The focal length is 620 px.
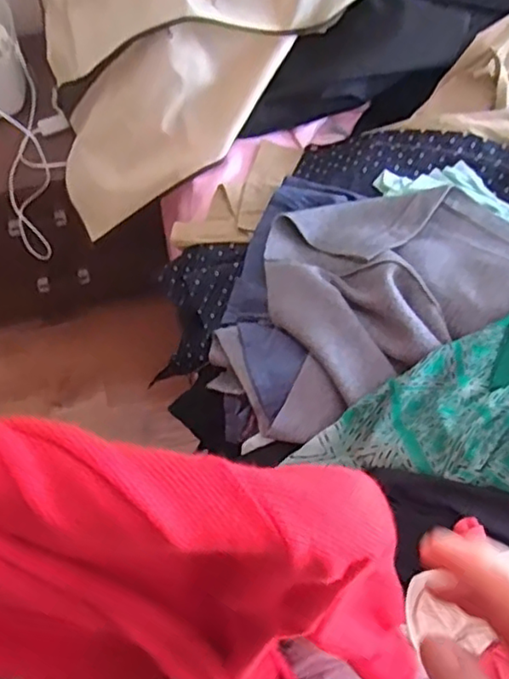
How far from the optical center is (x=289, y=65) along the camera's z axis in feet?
3.50

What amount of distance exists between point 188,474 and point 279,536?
0.03 metres

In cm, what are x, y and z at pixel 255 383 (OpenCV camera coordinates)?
(0.2, 6.7, 79.9)

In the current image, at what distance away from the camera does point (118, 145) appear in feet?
3.65

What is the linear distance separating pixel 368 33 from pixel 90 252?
66.4 cm

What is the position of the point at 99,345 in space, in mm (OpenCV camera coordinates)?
(-363, 34, 1472)

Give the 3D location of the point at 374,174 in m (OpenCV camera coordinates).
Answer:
(0.180, -0.229, 0.982)

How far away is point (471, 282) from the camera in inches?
32.05

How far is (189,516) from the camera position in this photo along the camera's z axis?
14.8cm

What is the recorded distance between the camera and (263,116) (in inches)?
42.53

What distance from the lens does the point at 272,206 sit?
948 millimetres

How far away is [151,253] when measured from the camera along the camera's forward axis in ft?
4.40

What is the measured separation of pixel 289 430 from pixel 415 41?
0.63 m

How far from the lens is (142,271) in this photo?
1.37 meters

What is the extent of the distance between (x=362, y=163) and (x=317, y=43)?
210 millimetres

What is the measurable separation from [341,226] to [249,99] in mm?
280

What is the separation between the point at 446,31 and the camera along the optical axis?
40.44 inches
